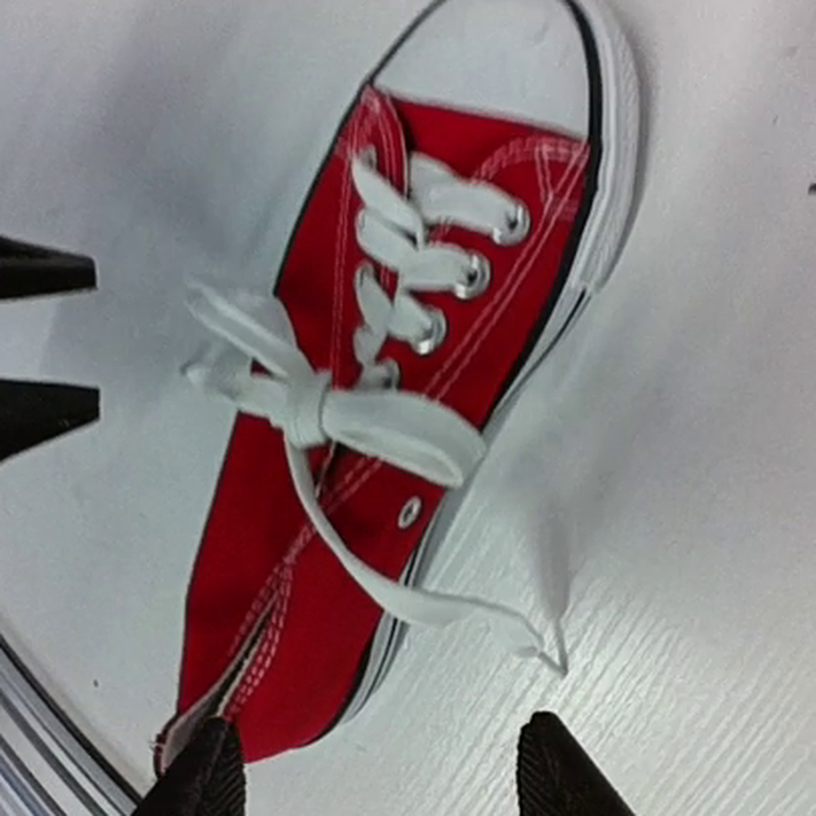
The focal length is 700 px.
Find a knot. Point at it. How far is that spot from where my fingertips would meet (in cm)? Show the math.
Where the fingertips would meet: pixel (397, 741), depth ≈ 9.4 cm
Knot: pixel (305, 393), depth ≈ 16.2 cm
Forward = object depth - fingertip depth = 16.2 - 9.4 = 6.8 cm
Right of the fingertips ≈ -2.0 cm
Down from the fingertips ≈ -5.1 cm
Straight-line distance = √(forward² + right² + down²) = √(6.8² + (-2.0)² + (-5.1)²) = 8.7 cm
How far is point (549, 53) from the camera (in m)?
0.152
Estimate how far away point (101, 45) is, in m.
0.296
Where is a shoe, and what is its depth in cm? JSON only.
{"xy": [466, 212], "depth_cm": 15.6}
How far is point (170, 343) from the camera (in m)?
0.262
